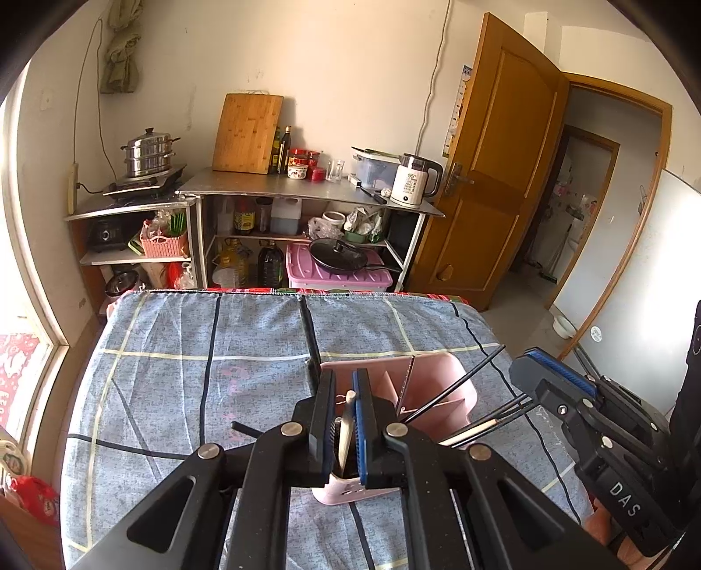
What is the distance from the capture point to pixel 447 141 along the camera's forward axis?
1374mm

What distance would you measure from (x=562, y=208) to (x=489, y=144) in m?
2.566

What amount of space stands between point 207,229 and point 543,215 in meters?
3.482

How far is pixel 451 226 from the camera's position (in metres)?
1.382

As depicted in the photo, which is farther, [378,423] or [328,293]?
[328,293]

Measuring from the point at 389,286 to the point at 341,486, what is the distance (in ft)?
4.429

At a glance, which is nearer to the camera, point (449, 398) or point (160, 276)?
point (449, 398)

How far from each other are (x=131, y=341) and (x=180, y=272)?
108.2cm

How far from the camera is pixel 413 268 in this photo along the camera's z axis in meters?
1.537

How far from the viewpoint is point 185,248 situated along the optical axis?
1.009 metres

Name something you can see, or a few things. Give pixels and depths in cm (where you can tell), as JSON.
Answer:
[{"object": "chopsticks", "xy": [465, 377]}, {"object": "cream chopstick", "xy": [346, 425]}, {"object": "pink holder", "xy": [443, 386]}, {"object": "checked cloth", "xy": [219, 351], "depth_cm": 37.0}]

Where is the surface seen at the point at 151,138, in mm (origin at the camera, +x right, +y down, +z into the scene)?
(-857, -735, 765)

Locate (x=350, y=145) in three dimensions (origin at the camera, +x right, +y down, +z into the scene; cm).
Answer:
(1.8, -90.0, 131.5)

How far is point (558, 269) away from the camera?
3.024 metres

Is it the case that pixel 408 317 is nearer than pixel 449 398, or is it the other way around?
pixel 449 398

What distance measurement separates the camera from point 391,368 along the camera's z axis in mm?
249

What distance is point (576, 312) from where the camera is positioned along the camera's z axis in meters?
1.971

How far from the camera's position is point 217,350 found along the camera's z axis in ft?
1.215
